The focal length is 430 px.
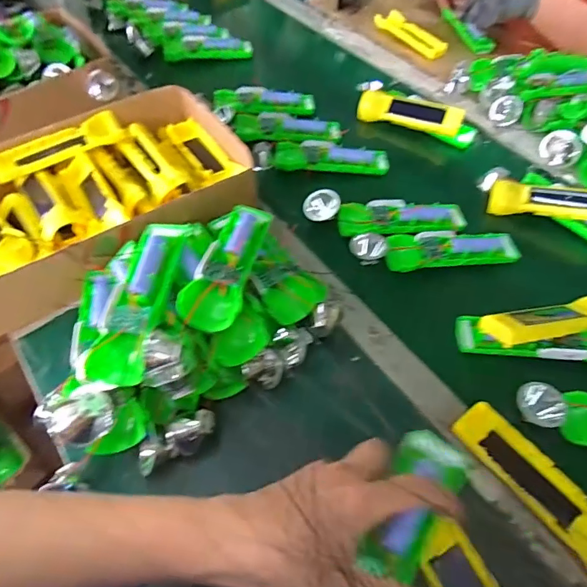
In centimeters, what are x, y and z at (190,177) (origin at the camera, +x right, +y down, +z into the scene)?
(-13.3, -15.0, 55.3)

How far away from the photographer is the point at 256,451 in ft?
1.438

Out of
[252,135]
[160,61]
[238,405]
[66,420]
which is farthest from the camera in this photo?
[160,61]

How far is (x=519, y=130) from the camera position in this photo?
724 mm

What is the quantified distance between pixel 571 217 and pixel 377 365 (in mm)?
352

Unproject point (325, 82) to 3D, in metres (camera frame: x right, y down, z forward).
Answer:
(0.081, -0.530, 1.075)

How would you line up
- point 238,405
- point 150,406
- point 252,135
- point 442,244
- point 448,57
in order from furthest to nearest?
point 448,57 → point 252,135 → point 442,244 → point 238,405 → point 150,406

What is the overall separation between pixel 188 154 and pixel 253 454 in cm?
40.0

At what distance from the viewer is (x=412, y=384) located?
0.440 m

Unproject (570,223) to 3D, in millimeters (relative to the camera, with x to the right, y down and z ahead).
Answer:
(372, -94, 573)

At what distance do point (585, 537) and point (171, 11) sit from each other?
1.068 metres

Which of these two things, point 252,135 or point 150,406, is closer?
point 150,406

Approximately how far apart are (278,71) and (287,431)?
39.23 inches

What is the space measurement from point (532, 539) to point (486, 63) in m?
0.736

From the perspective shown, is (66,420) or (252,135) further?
(252,135)

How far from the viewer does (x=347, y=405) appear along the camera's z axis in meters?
0.453

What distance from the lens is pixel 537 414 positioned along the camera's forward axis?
0.417m

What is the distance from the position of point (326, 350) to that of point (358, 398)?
61 mm

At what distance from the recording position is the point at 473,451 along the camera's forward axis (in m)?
0.393

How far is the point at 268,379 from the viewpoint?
432 mm

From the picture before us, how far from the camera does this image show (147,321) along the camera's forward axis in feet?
1.208

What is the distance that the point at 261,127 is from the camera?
67.3 cm
